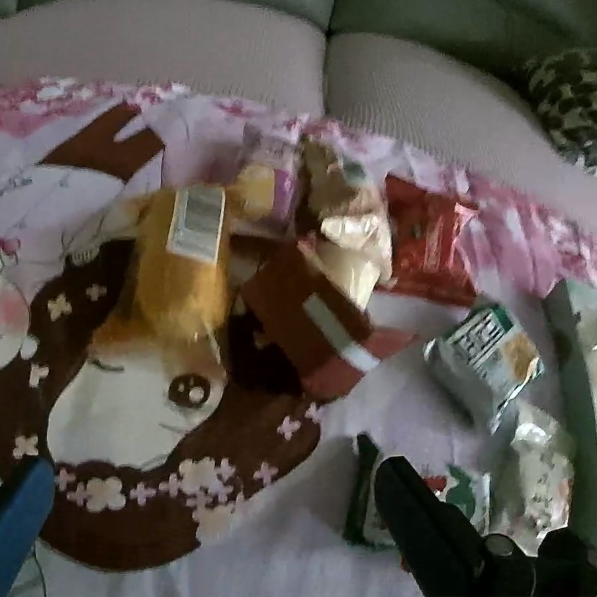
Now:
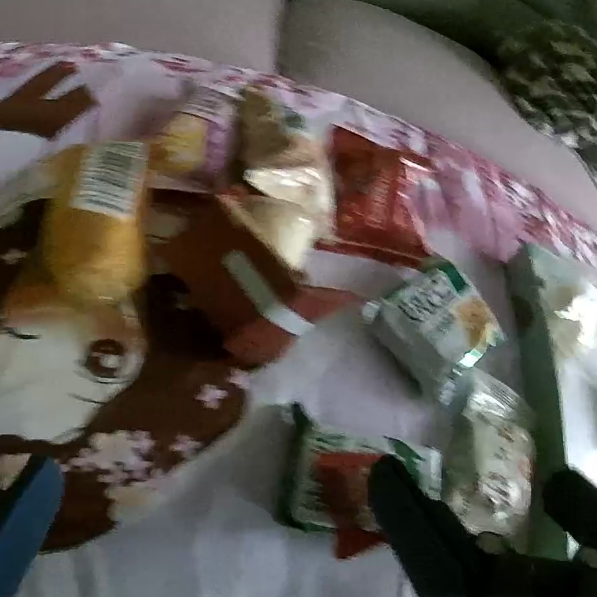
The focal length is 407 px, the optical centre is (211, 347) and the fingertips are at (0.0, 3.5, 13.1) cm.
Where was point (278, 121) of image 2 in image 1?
[340, 170]
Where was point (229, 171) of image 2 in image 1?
[296, 217]
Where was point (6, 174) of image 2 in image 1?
[84, 212]
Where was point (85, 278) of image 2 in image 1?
[173, 317]
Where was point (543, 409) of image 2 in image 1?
[581, 436]
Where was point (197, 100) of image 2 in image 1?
[263, 148]
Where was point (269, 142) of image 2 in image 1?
[334, 191]
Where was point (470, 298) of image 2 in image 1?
[515, 335]
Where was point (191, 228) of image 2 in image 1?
[269, 272]
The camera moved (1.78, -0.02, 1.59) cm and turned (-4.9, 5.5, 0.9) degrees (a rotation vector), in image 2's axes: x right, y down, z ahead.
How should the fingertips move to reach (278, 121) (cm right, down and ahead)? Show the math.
Same point in image 1: (340, 170)
Lens distortion: too large to triangulate
Depth by eye ≈ 20.3 cm
Right of the camera ≈ 3.8 cm
Down from the camera ≈ -12.8 cm
From the fingertips = (right, down, depth) − fingertips = (3.8, -12.8, 20.3) − (0.0, 3.5, 13.1) = (3.8, -16.3, 7.2) cm
If I closed now, would that point be between the fingertips? no
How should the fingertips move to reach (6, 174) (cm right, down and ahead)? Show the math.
Same point in image 1: (84, 212)
Lens distortion: too large to triangulate
Depth by eye ≈ 20.2 cm
Right of the camera ≈ -12.1 cm
Down from the camera ≈ -10.2 cm
From the fingertips = (right, down, depth) − fingertips = (-12.1, -10.2, 20.2) − (0.0, 3.5, 13.1) = (-12.1, -13.7, 7.1) cm
If I closed now, would that point be between the fingertips? no
